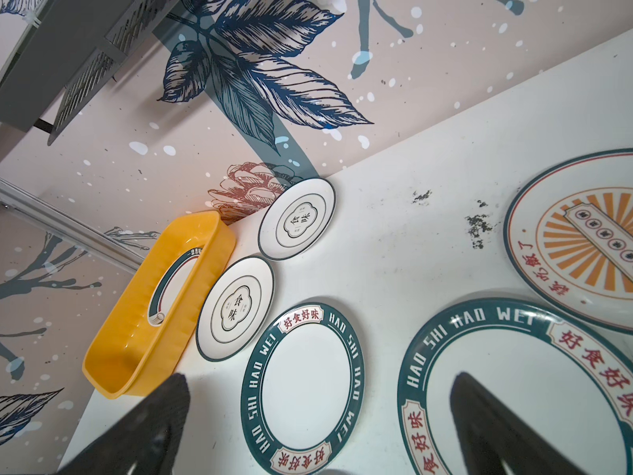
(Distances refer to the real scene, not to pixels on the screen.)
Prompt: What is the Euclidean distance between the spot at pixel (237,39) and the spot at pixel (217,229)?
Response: The Euclidean distance from the spot at pixel (237,39) to the spot at pixel (217,229) measures 313 millimeters.

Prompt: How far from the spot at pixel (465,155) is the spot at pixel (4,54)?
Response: The straight-line distance between the spot at pixel (4,54) and the spot at pixel (465,155) is 730 millimeters.

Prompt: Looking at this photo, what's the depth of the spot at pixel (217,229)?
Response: Measured from the camera, the spot at pixel (217,229) is 543 millimeters away.

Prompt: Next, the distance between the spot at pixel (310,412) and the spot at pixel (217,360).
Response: The direct distance between the spot at pixel (310,412) and the spot at pixel (217,360) works out to 184 millimeters.

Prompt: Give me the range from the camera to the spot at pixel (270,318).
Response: The distance between the lens and the spot at pixel (270,318) is 432 millimeters.

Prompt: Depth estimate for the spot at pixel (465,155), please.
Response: The camera sees the spot at pixel (465,155) at a depth of 387 millimeters.

